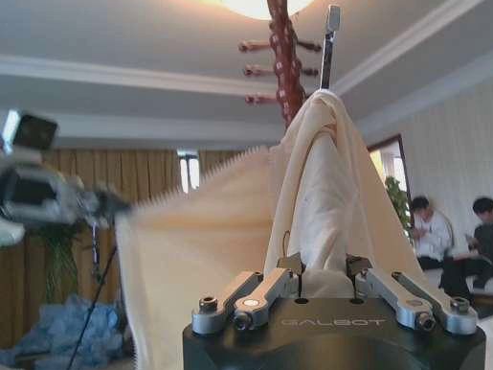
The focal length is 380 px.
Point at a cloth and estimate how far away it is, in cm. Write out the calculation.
Position in the image: (433, 245)
Endpoints: (432, 216), (434, 259)
Span in pixels = sqrt((434 - 432)**2 + (259 - 216)**2) = 43 px
Actual span ~ 49.0 cm
Depth = focal length * actual span / span in pixels = 380 * 49.0 / 43 = 433.0 cm
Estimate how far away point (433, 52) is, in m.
3.521
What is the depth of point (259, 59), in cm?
360.1
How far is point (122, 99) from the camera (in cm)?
374.6
